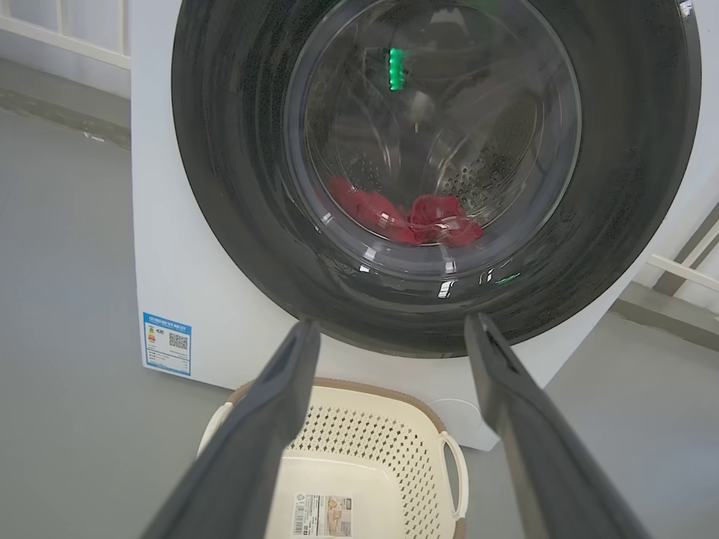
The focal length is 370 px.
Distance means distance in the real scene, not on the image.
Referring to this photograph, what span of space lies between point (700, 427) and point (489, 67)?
1052mm

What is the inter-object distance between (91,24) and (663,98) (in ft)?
4.059

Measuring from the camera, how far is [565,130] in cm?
33.1

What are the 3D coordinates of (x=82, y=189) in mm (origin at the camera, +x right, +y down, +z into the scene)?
(-621, -181, 875)

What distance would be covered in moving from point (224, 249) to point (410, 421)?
32.0cm

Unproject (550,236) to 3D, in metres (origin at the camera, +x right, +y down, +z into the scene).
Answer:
(0.200, -0.034, 0.365)

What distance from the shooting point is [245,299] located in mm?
469

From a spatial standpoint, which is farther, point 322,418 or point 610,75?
point 322,418

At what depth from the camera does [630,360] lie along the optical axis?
3.187 feet

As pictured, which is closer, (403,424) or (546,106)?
(546,106)

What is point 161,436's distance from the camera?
50.1 cm

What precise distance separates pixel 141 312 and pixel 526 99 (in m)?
0.520

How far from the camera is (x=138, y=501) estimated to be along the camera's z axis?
0.435m

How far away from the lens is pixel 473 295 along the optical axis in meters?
0.404

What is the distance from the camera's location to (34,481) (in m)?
0.423

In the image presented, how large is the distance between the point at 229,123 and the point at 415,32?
0.193 meters

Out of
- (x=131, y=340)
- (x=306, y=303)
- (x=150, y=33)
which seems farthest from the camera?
(x=131, y=340)

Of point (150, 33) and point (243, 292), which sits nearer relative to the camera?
point (150, 33)

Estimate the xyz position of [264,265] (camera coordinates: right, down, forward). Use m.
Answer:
(-0.100, -0.004, 0.405)

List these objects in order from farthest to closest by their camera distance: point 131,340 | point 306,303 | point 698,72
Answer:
1. point 131,340
2. point 306,303
3. point 698,72

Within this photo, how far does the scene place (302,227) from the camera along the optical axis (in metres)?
0.402

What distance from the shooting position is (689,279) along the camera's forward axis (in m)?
1.249

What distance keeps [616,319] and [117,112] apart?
164.3 cm
